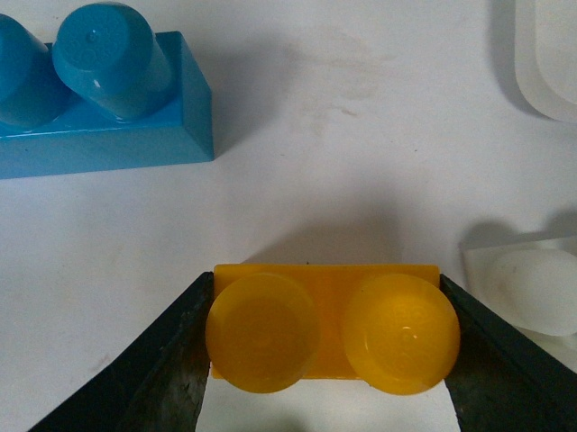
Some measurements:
Measured end to end, the yellow block is approximately 5.5 cm.
The estimated depth of the yellow block from the camera is 7.7 cm.
The physical width of the yellow block comes out to 2.8 cm.
